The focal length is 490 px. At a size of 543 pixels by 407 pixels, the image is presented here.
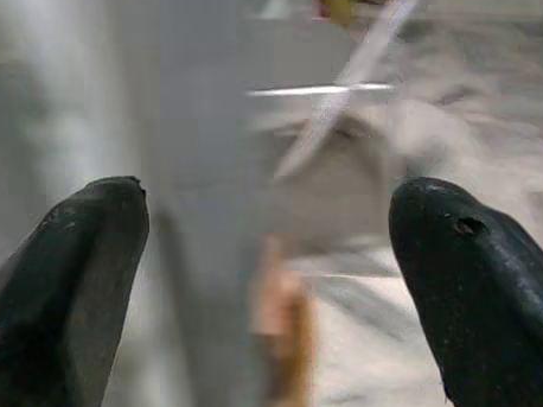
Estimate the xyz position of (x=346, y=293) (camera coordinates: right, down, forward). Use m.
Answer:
(0.156, 0.188, 1.046)

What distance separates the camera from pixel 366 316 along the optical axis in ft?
3.31

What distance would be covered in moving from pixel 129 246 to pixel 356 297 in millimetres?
985

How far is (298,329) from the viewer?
93.4 cm

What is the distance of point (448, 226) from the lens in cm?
8.1

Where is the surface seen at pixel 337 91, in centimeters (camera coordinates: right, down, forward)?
(12.1, -20.8, 90.1)

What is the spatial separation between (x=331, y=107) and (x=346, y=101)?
0.121ft

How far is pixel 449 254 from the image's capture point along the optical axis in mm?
80

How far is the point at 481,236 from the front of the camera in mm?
74

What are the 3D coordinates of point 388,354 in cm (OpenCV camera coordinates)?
(22.1, 28.6, 95.9)

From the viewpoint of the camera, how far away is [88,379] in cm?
6.8

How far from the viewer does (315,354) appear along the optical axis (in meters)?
0.95

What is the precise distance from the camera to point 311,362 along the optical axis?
36.95 inches

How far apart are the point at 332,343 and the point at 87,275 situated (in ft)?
3.11

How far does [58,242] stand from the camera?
0.07 m
